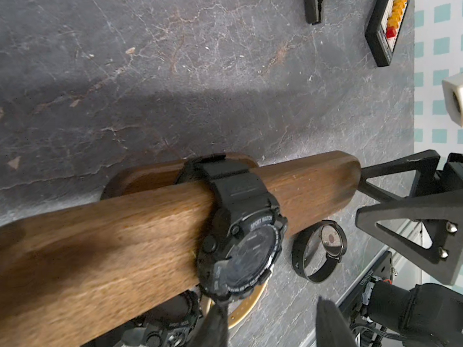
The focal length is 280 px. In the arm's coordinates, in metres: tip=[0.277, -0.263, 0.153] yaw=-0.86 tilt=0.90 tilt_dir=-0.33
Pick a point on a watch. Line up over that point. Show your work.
Watch: pixel (240, 245)
Spot straight below the gripper: (184, 269)
Error right in the image ~ 0.017 m
Error up in the image ~ 0.012 m
Image right, in the arm's axes = (cos(yaw), sin(yaw)) = (cos(-0.86), sin(-0.86)) = (0.652, -0.758)
Image up, in the arm's axes = (-sin(yaw), cos(yaw)) = (0.758, 0.652)
Move = error right * image right + error up * image up = 0.017 * (0.652, -0.758) + 0.012 * (0.758, 0.652) = (0.020, -0.005) m
Target = tip + move = (0.277, -0.263) + (0.020, -0.005) = (0.297, -0.268) m
Length of the move = sqrt(0.020**2 + (-0.005)**2) = 0.021 m
Lined up before moving (within 0.02 m)? 0.021 >= 0.02, so no
